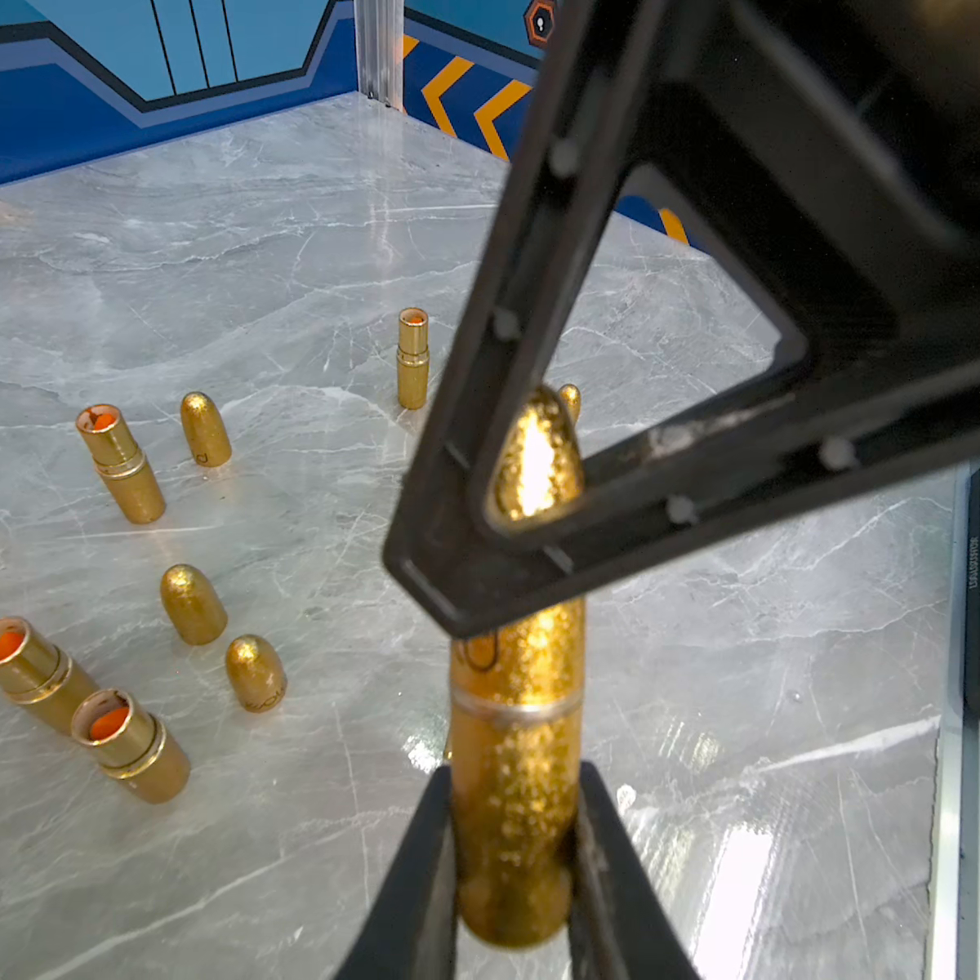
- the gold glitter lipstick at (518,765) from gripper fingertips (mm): 26
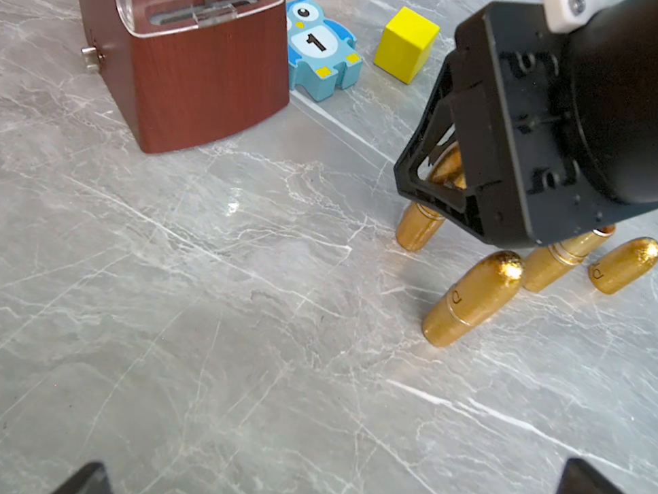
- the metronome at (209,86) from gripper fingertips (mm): 190
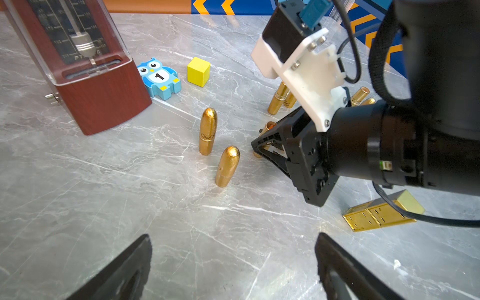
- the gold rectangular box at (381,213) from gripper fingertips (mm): 186
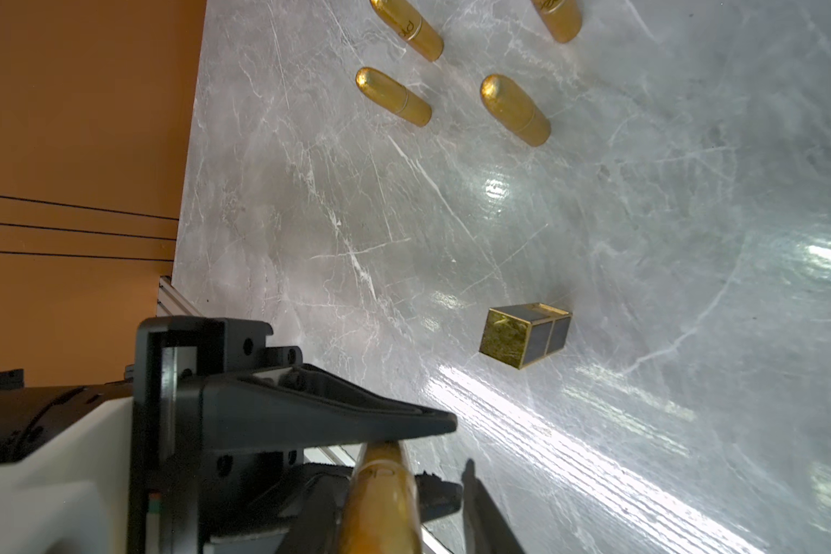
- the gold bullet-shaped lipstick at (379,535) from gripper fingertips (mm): 19
